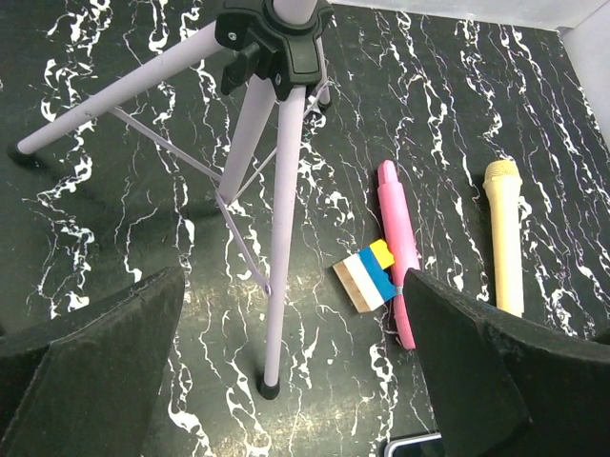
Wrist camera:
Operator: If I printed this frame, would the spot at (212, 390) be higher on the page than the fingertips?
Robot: No.
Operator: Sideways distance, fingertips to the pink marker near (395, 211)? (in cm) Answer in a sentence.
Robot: Compared with the fingertips, the pink marker near (395, 211) sits off to the side by 12.0 centimeters to the right.
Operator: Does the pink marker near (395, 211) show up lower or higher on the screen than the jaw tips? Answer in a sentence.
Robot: The pink marker near (395, 211) is higher in the photo.
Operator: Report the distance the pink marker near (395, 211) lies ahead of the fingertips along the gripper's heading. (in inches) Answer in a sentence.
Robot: The forward offset of the pink marker near (395, 211) from the gripper's fingertips along the tool axis is 9.0 inches.
